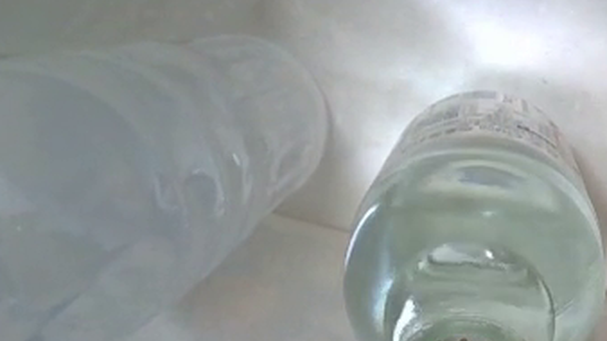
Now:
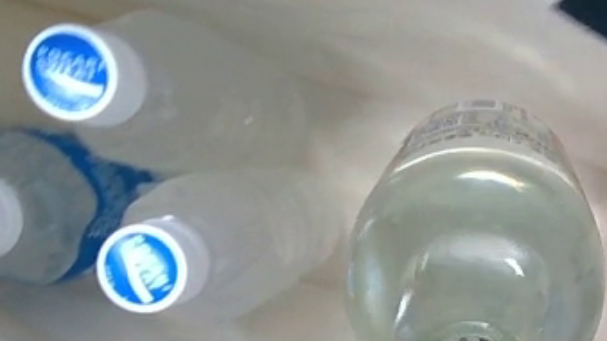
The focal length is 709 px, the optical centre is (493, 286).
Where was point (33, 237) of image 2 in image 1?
out of view
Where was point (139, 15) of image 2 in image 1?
out of view
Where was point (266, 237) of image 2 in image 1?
[154, 199]
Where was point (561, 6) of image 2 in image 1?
out of view
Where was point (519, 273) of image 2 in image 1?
moved
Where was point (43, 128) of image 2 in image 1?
out of view
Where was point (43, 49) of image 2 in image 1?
out of view
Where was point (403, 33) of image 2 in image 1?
out of view
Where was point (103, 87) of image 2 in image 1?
out of view
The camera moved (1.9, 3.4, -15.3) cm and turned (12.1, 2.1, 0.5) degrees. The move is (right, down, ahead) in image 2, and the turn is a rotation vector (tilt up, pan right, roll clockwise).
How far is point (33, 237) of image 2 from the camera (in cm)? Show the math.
In image 1: out of view, so can't triangulate
Depth by eye ~ 25.9 cm
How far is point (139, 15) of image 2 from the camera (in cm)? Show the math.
In image 1: out of view, so can't triangulate
Depth by eye ~ 27.0 cm
